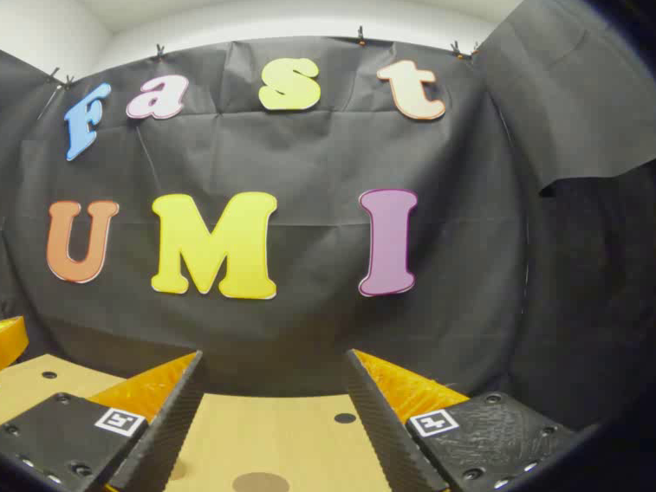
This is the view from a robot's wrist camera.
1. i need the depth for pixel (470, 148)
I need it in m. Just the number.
0.739
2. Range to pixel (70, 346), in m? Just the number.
0.507
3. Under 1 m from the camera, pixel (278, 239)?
yes
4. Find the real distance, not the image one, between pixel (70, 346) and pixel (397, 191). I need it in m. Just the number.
1.106
